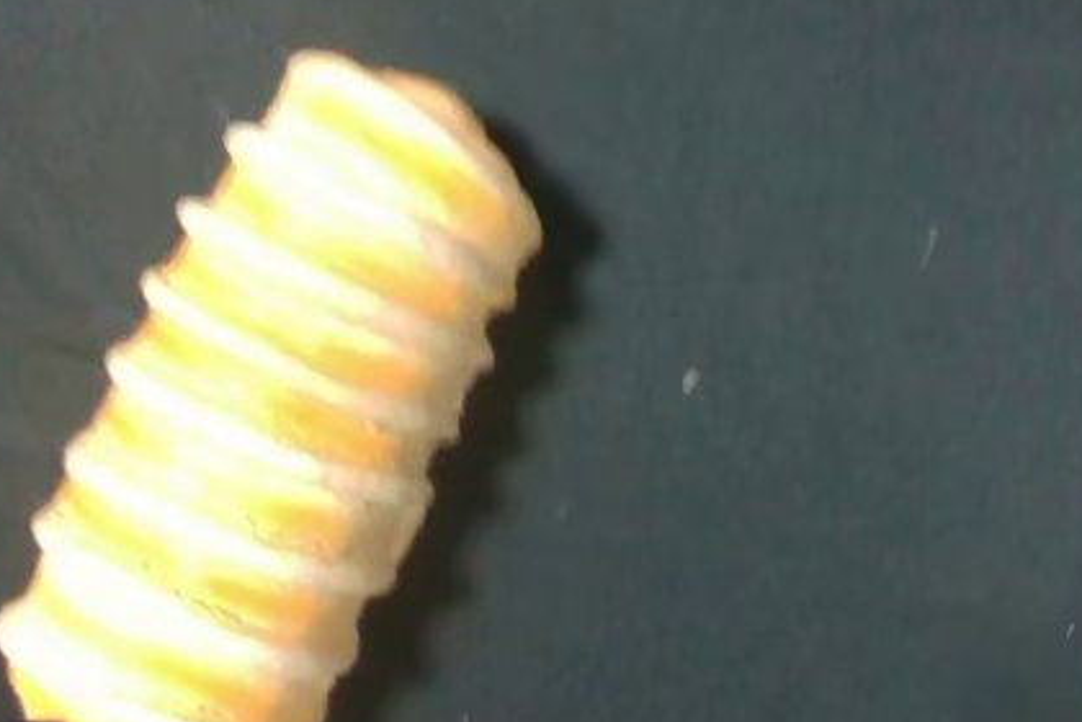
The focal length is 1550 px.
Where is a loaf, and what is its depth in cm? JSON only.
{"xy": [274, 431], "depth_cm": 27.9}
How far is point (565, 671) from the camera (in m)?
0.297
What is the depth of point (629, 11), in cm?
29.4
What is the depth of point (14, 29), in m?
0.297
